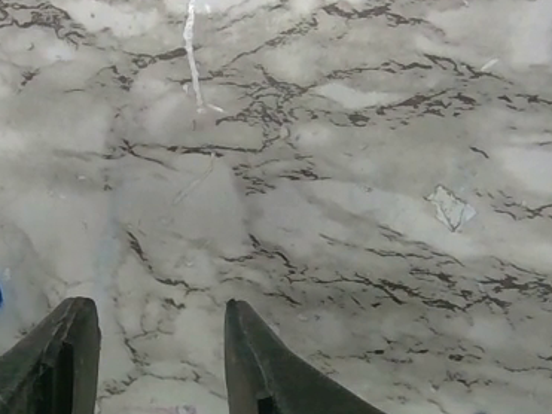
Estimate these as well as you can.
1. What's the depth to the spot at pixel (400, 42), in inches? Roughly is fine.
~7 in.
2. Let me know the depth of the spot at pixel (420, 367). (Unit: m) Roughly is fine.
~0.18 m.
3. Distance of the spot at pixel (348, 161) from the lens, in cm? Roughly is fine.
~17 cm.
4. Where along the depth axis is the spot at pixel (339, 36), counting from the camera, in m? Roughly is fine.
~0.17 m.
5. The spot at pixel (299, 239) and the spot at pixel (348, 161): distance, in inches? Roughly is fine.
~1 in.
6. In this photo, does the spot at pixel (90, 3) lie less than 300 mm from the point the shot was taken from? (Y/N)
Y.
